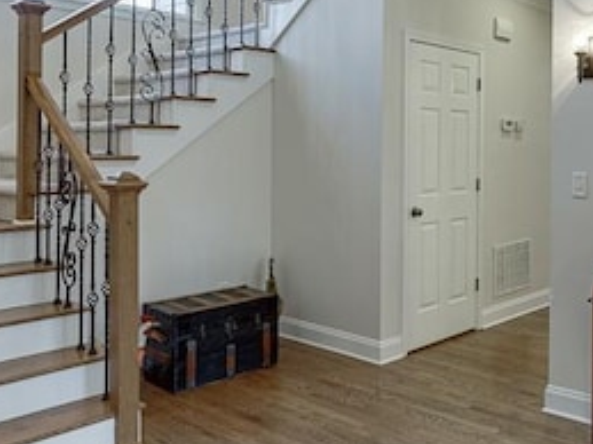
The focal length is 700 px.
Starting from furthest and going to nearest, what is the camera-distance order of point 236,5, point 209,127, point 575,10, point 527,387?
point 236,5
point 209,127
point 527,387
point 575,10

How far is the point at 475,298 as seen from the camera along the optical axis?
17.0 feet

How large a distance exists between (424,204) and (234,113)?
4.76 ft

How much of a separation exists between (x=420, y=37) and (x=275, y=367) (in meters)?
2.30

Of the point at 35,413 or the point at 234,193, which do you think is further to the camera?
the point at 234,193

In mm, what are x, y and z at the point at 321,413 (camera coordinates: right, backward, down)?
(167, -3840, 982)

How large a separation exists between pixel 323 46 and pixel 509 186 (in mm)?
1882

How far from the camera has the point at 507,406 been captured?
373cm

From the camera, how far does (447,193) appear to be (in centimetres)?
488

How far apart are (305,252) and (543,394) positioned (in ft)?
6.31

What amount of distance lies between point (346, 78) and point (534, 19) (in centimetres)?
199

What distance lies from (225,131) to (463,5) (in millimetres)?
1900

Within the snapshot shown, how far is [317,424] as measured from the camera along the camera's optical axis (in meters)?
3.70

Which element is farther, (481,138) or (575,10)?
(481,138)

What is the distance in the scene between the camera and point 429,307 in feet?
15.9

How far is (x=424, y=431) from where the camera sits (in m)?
3.51

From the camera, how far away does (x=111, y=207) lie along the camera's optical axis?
3420 mm

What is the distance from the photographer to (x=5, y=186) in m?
4.59

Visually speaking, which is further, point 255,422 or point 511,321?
point 511,321

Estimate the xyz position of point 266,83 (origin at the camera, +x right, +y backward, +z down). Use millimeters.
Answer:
(-185, -5122, -1002)

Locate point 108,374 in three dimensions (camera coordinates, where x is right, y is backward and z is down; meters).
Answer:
(-0.80, -3.57, 0.67)

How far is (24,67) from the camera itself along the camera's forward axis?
403 cm

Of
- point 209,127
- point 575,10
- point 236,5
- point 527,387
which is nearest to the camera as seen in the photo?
point 575,10
